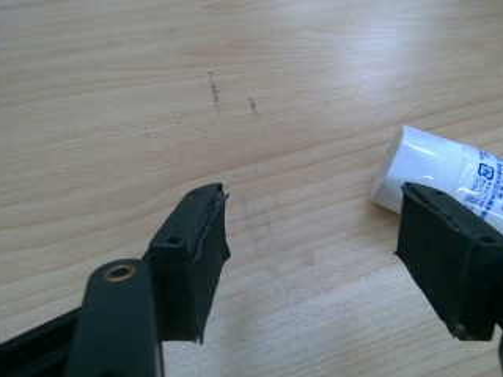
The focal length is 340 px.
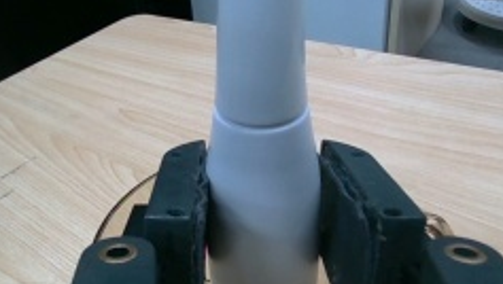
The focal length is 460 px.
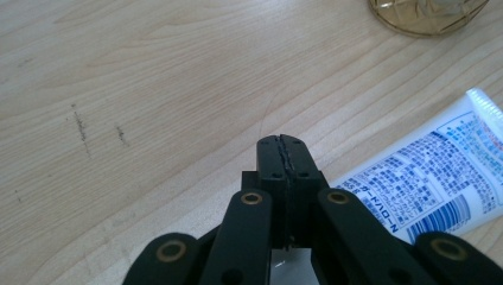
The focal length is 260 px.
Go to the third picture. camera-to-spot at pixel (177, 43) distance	0.179 m
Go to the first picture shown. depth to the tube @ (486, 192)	0.123 m
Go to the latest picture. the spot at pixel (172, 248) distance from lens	0.058 m
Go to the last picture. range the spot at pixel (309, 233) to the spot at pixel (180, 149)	0.095 m
